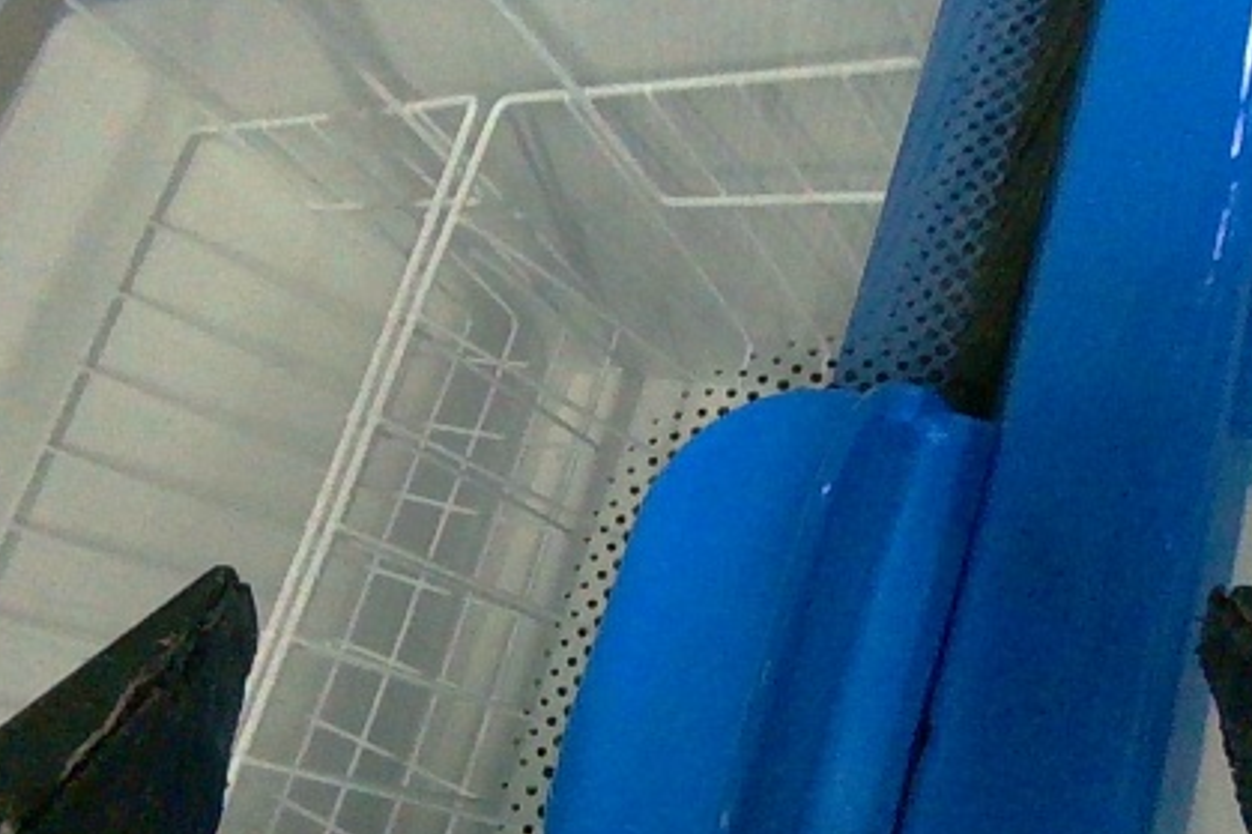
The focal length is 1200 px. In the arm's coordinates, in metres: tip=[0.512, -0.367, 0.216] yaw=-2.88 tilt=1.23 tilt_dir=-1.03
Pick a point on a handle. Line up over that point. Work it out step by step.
Handle: pixel (760, 739)
Spot straight below the gripper: (895, 720)
Gap right in the image ≈ -0.012 m
Gap up in the image ≈ -0.002 m
Image right, in the arm's axes = (cos(yaw), sin(yaw)) = (cos(-2.88), sin(-2.88)) = (-0.966, -0.259)
Image up, in the arm's axes = (-sin(yaw), cos(yaw)) = (0.259, -0.966)
Move = gap right * image right + gap up * image up = -0.012 * (-0.966, -0.259) + (-0.002) * (0.259, -0.966) = (0.011, 0.005) m
New position = tip + move = (0.512, -0.367) + (0.011, 0.005) = (0.523, -0.362) m
Distance to move = sqrt(0.011^2 + 0.005^2) = 0.012 m
Lined up before moving (within 0.02 m)? 0.012 < 0.02, so yes
